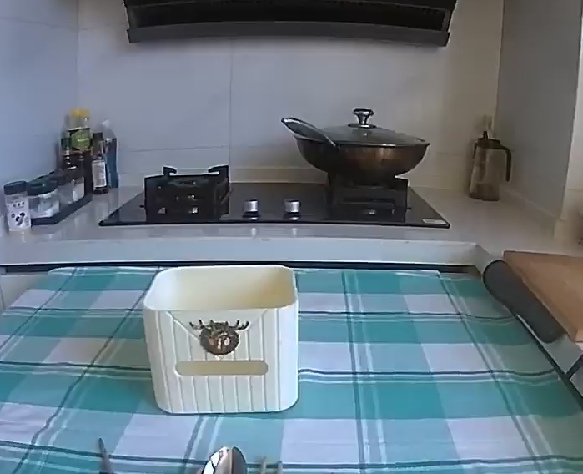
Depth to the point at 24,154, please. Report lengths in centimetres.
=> 114.4 cm
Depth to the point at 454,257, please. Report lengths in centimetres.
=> 96.3 cm
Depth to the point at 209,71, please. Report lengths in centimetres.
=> 143.9 cm
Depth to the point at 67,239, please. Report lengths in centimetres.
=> 97.9 cm
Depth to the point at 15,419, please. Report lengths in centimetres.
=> 50.7 cm
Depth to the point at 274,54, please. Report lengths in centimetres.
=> 142.4 cm
